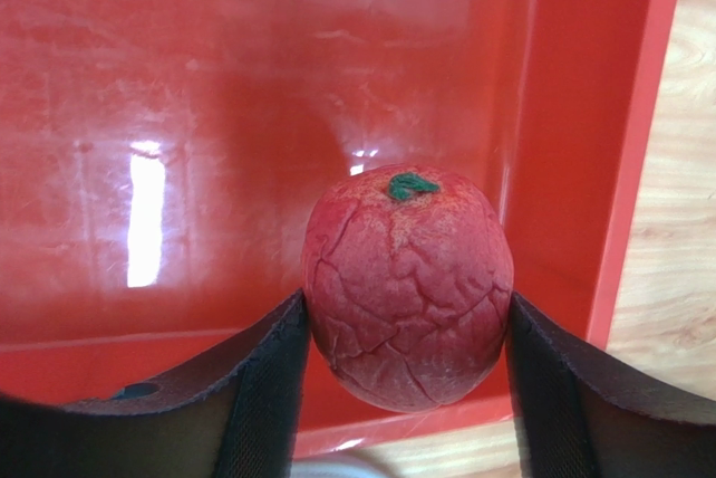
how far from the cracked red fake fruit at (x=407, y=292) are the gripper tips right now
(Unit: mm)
33 mm
